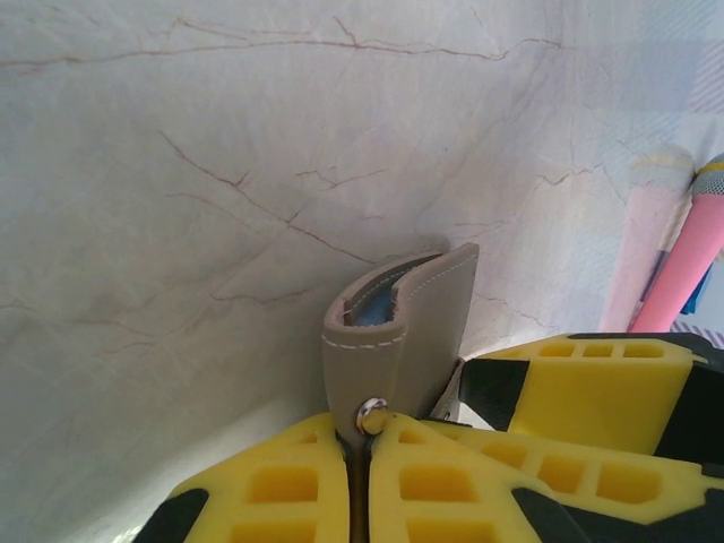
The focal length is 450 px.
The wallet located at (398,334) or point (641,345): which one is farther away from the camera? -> point (641,345)
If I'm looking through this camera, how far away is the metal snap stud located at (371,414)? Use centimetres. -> 7.7 cm
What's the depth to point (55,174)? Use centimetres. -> 6.3 cm
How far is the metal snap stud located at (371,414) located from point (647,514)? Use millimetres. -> 47 mm
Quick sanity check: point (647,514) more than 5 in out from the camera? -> no
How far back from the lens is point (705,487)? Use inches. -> 3.0 in
